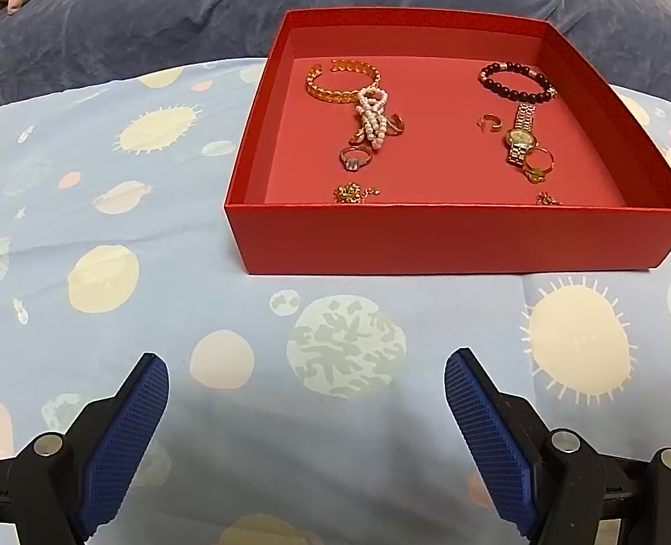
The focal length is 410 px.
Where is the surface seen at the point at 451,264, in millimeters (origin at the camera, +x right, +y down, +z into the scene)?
(56, -4, 195)

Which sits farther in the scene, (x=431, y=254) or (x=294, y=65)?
(x=294, y=65)

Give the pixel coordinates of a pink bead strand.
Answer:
(372, 121)

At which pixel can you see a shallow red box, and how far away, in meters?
(454, 240), 0.180 meters

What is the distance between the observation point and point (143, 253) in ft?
0.70

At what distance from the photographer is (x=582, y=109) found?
0.27 m

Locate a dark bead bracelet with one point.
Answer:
[518,81]

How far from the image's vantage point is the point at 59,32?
0.63m

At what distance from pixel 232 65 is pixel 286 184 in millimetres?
175

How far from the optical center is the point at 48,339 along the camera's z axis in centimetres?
18.2

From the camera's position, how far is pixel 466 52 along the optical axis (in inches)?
12.76

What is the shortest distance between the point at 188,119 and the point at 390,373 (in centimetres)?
23.8

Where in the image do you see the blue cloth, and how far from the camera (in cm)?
[103,269], 20.8 cm

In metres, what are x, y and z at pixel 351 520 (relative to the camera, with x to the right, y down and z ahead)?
(0.008, 0.095, 0.140)

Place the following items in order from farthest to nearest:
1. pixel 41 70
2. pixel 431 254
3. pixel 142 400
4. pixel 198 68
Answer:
1. pixel 41 70
2. pixel 198 68
3. pixel 431 254
4. pixel 142 400

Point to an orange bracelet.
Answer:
(340, 81)

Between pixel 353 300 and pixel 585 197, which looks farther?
pixel 585 197

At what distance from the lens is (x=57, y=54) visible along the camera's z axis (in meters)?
0.66

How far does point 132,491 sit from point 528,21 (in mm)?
434

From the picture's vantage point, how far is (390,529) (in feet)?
0.45

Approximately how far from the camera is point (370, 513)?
5.55 inches

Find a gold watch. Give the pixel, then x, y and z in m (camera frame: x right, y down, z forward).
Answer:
[520,137], at (0.129, -0.091, 0.256)

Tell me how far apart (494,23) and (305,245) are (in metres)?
0.28
